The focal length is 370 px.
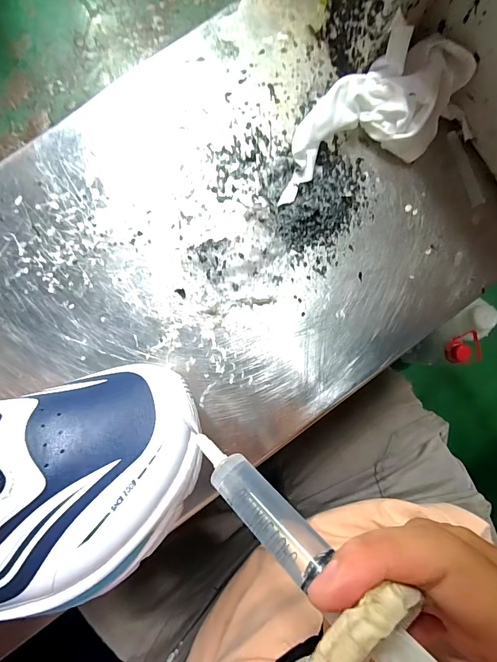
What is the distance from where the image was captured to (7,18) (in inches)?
10.48

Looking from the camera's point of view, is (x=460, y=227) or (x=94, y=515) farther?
(x=460, y=227)

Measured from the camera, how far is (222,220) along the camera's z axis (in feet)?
0.769

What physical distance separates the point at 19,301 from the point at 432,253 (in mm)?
256

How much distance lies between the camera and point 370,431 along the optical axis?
15.44 inches

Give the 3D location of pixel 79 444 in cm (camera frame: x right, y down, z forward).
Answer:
(-7.0, 4.8, 15.6)

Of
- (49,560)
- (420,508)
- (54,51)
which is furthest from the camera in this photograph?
(420,508)

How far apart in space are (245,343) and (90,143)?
150 mm

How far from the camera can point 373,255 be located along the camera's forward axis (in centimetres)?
23.5

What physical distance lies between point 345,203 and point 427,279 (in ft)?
0.235

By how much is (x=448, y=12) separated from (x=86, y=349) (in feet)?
0.894

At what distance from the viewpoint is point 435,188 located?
240 mm

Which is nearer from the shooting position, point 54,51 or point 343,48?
point 343,48

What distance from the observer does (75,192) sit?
9.18 inches

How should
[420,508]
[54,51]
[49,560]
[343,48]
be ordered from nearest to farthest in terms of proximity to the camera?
[49,560] < [343,48] < [54,51] < [420,508]

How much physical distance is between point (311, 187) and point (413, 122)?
0.217 ft

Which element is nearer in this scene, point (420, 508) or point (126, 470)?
point (126, 470)

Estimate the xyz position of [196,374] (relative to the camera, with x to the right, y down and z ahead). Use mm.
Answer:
(-32, 28, 230)

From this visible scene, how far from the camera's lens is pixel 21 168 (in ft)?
0.770

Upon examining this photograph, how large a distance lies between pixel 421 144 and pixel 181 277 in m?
0.167

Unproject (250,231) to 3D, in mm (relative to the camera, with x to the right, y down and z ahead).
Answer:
(2, -57, 222)

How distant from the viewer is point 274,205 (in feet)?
0.764

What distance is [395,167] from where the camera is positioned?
0.785 ft
